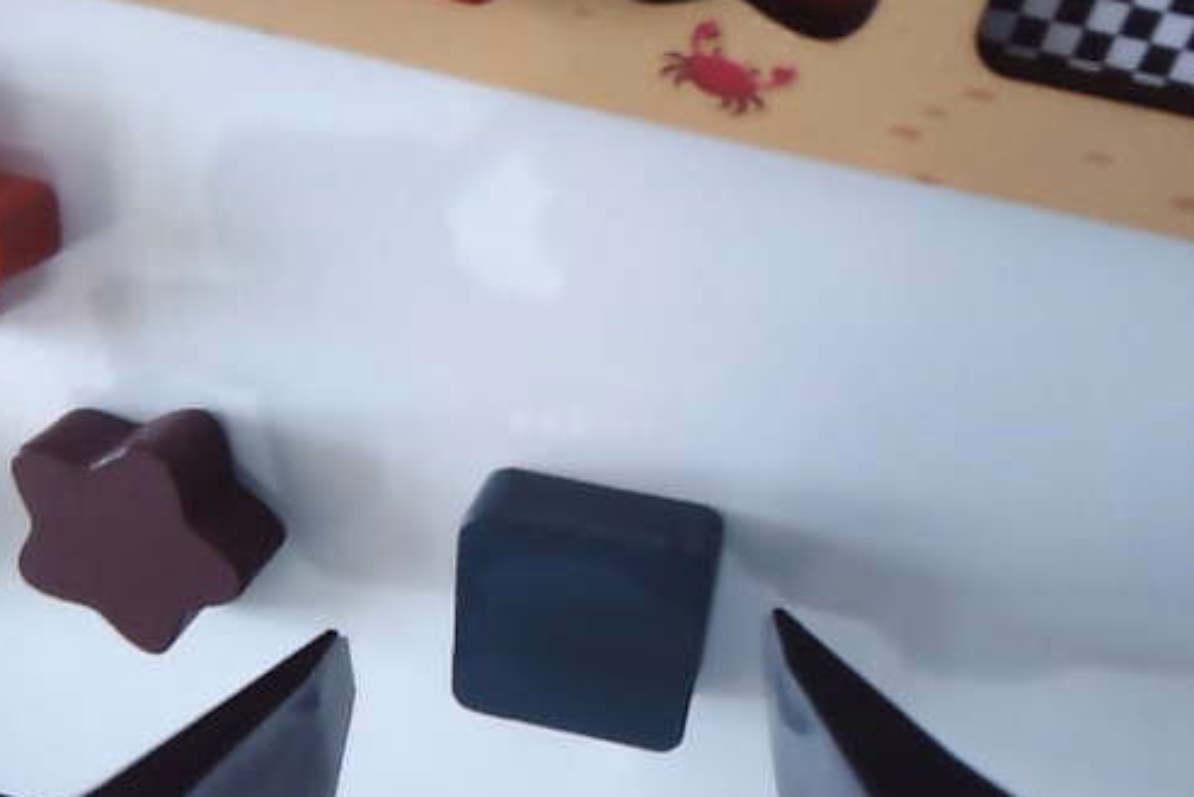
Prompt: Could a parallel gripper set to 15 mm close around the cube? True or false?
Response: false

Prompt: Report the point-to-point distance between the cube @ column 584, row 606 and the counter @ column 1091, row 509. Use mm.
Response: ~62 mm

